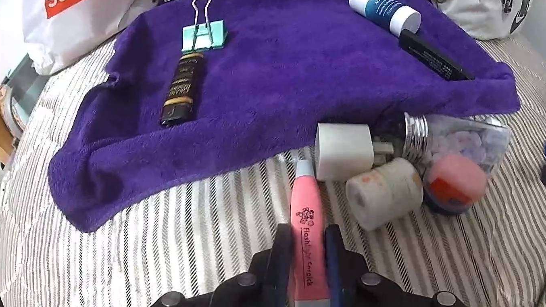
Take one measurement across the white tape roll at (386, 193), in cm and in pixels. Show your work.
Actual size ≈ 2.7 cm
Opposite edges: (374, 169), (396, 218)
Apparent size = √((396 − 374)² + (218 − 169)²) = 54 px
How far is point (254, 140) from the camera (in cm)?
12.9
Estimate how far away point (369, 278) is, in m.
0.078
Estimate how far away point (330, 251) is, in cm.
10.2
